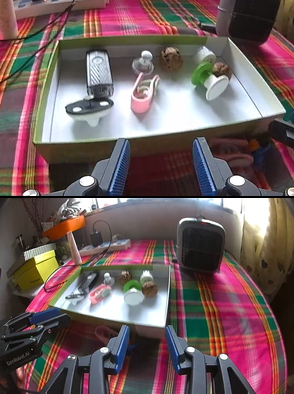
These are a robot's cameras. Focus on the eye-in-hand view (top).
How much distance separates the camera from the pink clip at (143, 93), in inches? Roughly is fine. 8 inches
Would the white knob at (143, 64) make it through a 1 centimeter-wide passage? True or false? false
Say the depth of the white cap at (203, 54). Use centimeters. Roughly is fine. 25 centimeters
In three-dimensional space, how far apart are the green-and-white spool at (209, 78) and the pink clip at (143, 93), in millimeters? 74 millimeters
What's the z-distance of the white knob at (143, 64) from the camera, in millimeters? 224 millimeters
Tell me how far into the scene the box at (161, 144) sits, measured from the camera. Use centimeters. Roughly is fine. 15 centimeters
